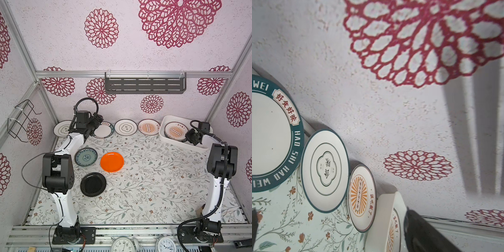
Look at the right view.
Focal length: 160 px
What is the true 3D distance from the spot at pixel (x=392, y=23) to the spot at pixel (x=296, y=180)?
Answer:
0.297 metres
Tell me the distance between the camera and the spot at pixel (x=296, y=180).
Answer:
0.285 metres
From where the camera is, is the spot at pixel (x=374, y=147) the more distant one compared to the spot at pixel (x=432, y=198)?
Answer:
nope
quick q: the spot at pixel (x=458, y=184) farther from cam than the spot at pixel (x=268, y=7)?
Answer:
yep
